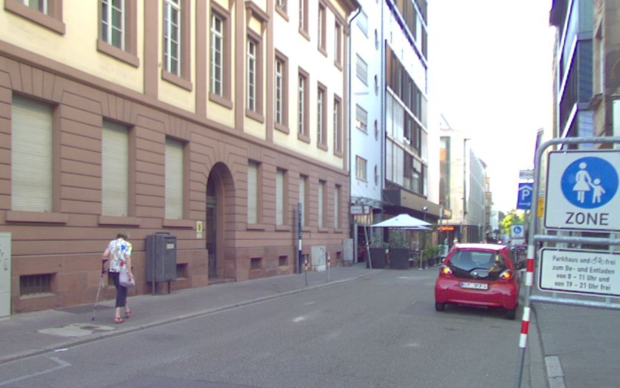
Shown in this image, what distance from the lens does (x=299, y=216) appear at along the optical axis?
25515 mm

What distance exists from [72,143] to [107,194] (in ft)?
5.91

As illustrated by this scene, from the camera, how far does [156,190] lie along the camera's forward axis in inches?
617

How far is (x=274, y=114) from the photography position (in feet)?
78.8

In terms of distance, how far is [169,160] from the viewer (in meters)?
16.8

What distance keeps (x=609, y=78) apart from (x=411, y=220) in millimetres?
19083

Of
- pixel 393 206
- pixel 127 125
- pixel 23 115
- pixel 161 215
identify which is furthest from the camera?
pixel 393 206

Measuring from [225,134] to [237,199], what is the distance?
6.95ft

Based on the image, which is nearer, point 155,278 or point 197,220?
point 155,278

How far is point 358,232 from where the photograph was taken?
36274mm

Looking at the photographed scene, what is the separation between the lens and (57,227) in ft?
39.6

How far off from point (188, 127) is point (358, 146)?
2034cm

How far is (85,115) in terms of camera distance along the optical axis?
517 inches

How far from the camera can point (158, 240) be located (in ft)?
49.2

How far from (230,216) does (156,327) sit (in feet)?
31.9

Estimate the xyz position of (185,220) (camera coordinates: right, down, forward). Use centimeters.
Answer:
(-350, 73, 1738)

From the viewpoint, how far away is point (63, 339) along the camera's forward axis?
8965 millimetres

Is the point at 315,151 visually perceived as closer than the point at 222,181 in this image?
No

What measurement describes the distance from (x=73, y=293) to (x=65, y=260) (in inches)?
28.3

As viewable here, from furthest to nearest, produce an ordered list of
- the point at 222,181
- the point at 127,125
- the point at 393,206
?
the point at 393,206 → the point at 222,181 → the point at 127,125

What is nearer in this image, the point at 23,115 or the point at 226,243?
the point at 23,115

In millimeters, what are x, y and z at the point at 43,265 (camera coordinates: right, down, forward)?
(-5112, 1321, 11607)

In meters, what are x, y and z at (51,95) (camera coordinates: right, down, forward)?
(-5.08, -1.89, 12.06)
